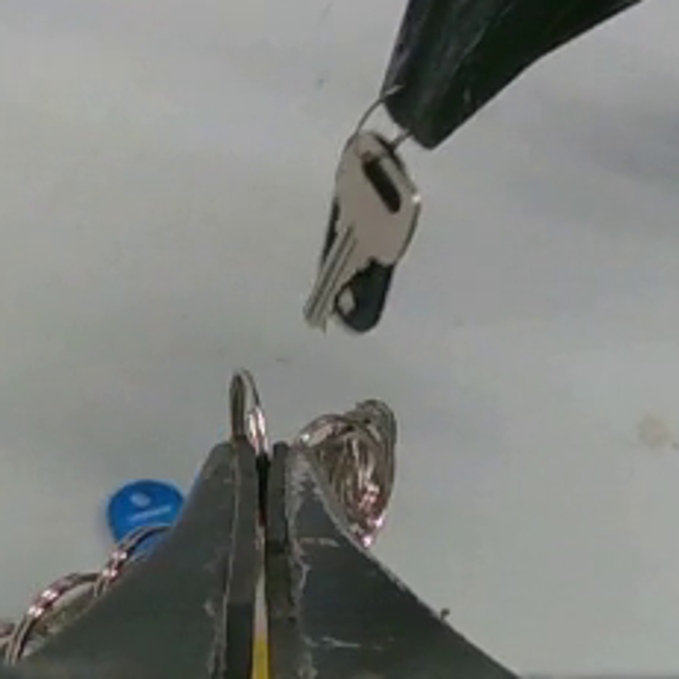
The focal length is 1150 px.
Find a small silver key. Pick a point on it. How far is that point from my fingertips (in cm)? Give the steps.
Where the fingertips would meet: at (259, 459), depth ≈ 14.9 cm
Small silver key: at (360, 227), depth ≈ 23.5 cm
Ahead = object depth - fingertip depth = 23.5 - 14.9 = 8.6 cm
Right of the fingertips ≈ 1.9 cm
Down from the fingertips ≈ -3.7 cm
Total distance = √(ahead² + right² + down²) = √(8.6² + 1.9² + (-3.7)²) = 9.6 cm
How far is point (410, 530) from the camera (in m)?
0.33
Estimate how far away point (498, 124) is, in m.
0.49
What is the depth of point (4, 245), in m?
0.39
